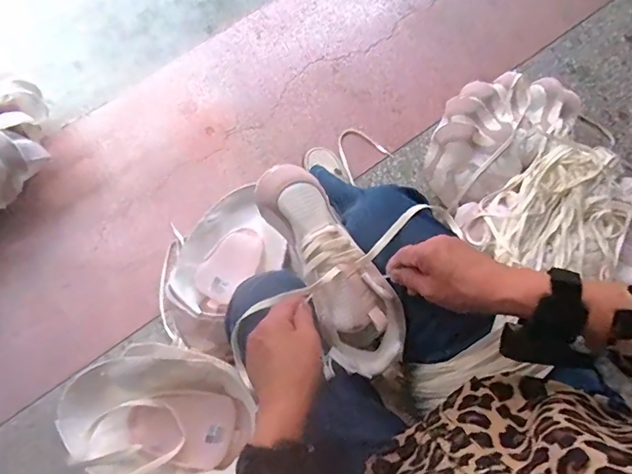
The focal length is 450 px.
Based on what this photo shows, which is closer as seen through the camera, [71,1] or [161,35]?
[161,35]

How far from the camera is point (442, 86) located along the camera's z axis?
1.097 metres

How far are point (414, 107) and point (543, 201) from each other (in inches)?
15.22

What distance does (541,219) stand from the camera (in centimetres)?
83.8

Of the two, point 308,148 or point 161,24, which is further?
point 161,24

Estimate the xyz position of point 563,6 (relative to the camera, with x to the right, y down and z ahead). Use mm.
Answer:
(680, -633, 1232)

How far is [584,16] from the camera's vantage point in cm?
121.5

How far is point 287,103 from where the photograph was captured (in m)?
1.112

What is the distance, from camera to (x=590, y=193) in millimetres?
863

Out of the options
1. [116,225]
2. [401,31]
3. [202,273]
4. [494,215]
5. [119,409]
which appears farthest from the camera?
[401,31]

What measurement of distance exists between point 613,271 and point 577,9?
80.9 centimetres

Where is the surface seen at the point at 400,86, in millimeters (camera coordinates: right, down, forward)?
(210, -374, 1113)

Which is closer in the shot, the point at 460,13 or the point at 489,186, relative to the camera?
the point at 489,186

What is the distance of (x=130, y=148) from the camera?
106.9 cm

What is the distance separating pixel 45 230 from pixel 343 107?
76.3 centimetres

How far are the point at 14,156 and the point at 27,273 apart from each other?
264mm

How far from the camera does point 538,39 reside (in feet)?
3.913

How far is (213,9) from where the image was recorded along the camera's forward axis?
4.023ft

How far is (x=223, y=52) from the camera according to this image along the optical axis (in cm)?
116.8

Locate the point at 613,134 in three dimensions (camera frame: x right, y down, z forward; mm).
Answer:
(737, -254, 1110)

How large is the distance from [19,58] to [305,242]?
1.230m

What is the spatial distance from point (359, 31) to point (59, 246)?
3.035ft

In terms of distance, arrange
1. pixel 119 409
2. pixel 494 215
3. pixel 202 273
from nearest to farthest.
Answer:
pixel 119 409
pixel 202 273
pixel 494 215
